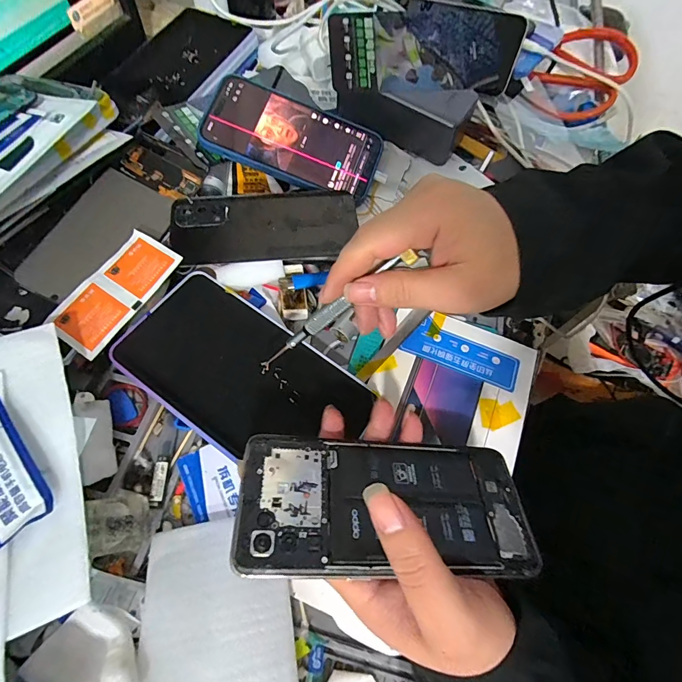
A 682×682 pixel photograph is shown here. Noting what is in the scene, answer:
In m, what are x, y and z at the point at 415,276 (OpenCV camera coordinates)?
(0.041, -0.036, 0.212)

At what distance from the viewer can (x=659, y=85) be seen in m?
0.768

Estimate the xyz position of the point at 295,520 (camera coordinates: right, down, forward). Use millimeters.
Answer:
(-23, 90, 192)

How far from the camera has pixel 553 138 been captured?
434mm

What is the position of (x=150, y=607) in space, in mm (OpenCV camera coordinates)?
(-111, 155, 222)

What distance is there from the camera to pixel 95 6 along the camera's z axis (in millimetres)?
359

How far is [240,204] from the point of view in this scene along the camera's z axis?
0.330 meters

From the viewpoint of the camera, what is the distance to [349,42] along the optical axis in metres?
0.349

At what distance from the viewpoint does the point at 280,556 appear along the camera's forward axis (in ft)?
0.591

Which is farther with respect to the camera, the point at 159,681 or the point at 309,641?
the point at 309,641

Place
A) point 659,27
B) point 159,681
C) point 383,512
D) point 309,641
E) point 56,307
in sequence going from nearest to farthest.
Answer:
point 383,512
point 159,681
point 309,641
point 56,307
point 659,27

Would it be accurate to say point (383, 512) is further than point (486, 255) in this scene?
No

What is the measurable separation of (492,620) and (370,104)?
0.398 metres

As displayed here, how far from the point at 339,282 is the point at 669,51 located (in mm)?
958

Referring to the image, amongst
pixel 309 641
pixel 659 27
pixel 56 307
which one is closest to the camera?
pixel 309 641

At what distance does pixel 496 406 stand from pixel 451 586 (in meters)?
0.158

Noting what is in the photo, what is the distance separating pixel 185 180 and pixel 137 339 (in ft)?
0.490

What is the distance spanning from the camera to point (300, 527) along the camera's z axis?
0.190m

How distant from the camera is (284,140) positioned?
0.357 meters

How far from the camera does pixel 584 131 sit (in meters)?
0.423

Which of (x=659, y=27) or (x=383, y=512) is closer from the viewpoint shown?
(x=383, y=512)

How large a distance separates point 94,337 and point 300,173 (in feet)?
0.726

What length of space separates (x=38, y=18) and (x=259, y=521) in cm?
45.3
